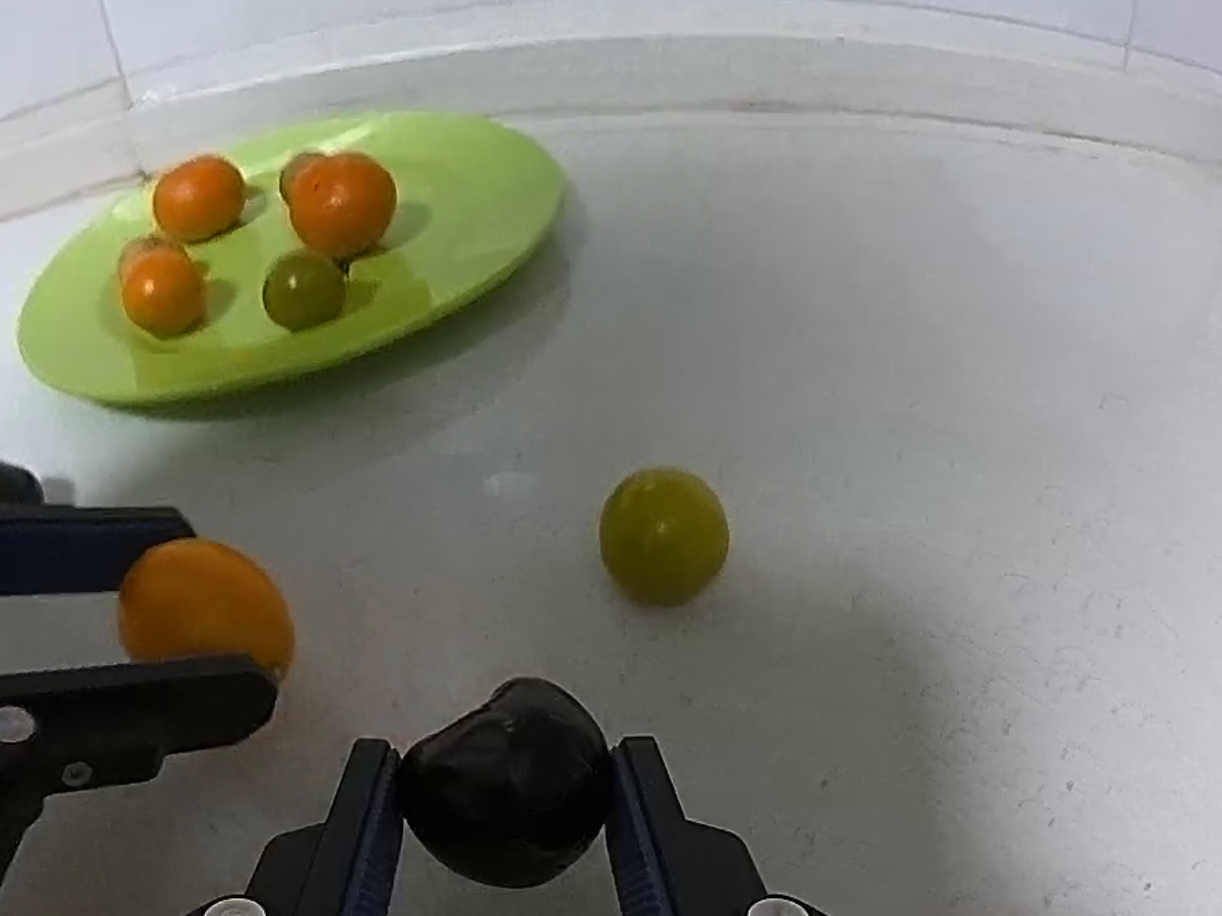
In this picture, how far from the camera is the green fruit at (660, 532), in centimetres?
around 17.0cm

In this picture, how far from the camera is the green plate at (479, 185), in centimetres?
around 30.9cm

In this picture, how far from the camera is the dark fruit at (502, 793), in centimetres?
around 10.5cm

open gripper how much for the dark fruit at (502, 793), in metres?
around 0.029m

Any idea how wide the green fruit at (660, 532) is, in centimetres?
around 2.8cm

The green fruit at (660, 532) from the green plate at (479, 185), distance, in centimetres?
around 20.1cm

